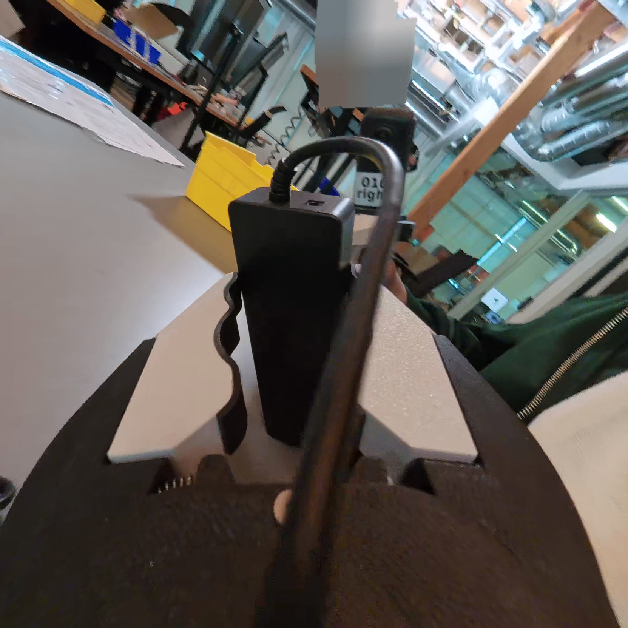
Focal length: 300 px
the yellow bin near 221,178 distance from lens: 0.446 metres
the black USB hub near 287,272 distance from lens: 0.121 metres
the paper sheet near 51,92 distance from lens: 0.427 metres
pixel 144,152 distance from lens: 0.505 metres
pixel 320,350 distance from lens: 0.141 metres
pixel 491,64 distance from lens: 3.520 metres
